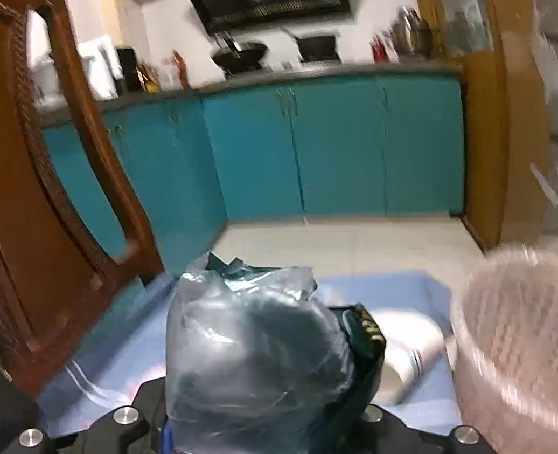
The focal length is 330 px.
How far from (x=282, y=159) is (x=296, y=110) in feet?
0.842

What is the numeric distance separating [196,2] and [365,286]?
6.341 feet

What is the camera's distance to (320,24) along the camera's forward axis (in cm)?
170.3

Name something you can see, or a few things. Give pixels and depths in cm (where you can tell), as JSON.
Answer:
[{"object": "grey translucent bag", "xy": [255, 366], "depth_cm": 7.0}, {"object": "pale mesh wastebasket", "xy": [556, 350]}]

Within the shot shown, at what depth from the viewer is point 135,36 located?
5.765ft

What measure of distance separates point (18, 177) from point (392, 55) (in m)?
1.968

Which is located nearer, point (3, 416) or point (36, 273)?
point (3, 416)

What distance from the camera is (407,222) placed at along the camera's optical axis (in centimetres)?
159.1

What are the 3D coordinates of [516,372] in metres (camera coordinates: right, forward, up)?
(0.371, 0.373, -0.202)

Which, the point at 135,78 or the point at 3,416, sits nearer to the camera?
the point at 3,416

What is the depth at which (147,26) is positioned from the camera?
184.4cm

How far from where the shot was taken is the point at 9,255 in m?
0.251

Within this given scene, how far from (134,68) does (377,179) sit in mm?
1263

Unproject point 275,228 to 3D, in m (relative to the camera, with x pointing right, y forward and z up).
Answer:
(-0.018, 1.720, -0.007)

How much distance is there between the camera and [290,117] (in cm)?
151.2

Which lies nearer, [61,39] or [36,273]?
[36,273]

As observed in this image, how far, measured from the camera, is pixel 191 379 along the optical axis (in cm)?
7.0

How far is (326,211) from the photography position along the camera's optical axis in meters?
1.678
